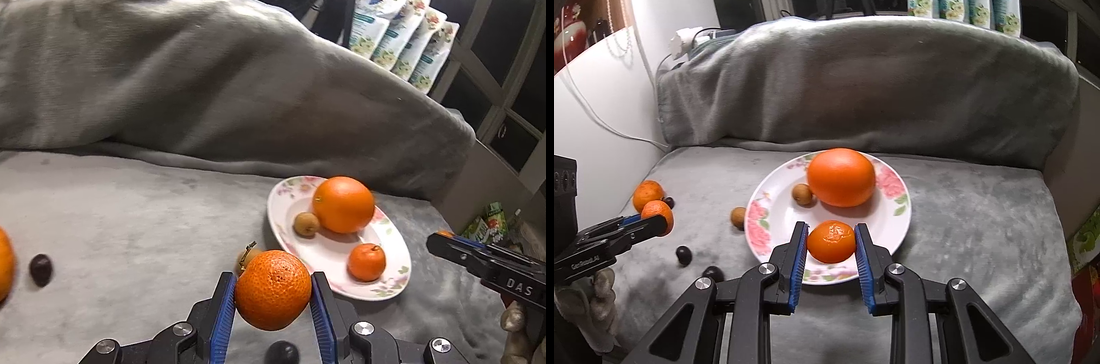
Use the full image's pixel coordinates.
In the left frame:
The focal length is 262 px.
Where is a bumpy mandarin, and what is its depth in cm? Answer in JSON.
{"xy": [272, 289], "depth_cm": 10.1}
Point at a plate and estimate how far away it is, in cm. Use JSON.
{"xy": [279, 210], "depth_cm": 27.3}
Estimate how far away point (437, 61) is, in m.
0.452
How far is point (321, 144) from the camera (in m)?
0.356
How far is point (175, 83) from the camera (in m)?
0.238
